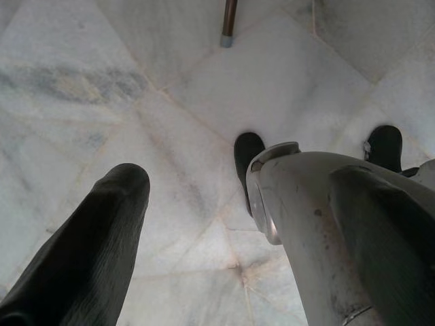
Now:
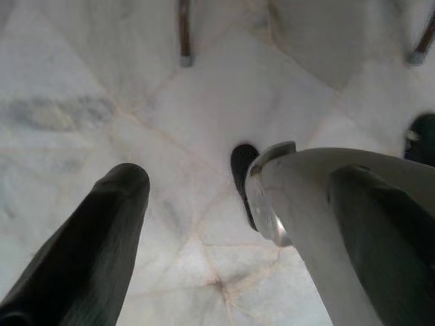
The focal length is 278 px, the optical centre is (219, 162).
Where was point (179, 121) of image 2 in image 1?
[212, 102]
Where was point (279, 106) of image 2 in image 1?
[315, 96]
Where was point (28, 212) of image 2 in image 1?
[46, 186]
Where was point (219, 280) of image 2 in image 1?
[239, 264]
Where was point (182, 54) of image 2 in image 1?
[223, 34]
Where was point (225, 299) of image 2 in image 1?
[244, 283]
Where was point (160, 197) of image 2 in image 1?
[186, 179]
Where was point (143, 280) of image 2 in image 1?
[162, 261]
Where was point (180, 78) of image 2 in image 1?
[217, 58]
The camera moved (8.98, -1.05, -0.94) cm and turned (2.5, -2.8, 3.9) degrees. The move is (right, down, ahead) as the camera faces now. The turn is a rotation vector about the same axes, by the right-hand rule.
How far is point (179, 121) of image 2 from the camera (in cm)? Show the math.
In image 1: (212, 102)
Lens distortion: small
Corrected for the turn = (212, 102) rotated by (-2.5, 2.8, -3.9) degrees = (222, 115)
Shift in x = 222 - 179 = 43 px
Pixels from centre = 222 - 219 = 3 px
Depth = (focal length · move right - pixels from centre · move ahead) / shift = (278 · 8.98 - 3 · (-0.94)) / 43 = (2496.44 - (-2.82)) / 43 = 2499.26 / 43 = 58.1 cm
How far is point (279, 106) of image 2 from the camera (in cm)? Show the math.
In image 1: (315, 96)
Lens distortion: small
Corrected for the turn = (315, 96) rotated by (-2.5, 2.8, -3.9) degrees = (325, 101)
Shift in x = 325 - 279 = 46 px
Pixels from centre = 325 - 219 = 106 px
Depth = (focal length · move right - pixels from centre · move ahead) / shift = (278 · 8.98 - 106 · (-0.94)) / 46 = (2496.44 - (-99.64)) / 46 = 2596.08 / 46 = 56.4 cm
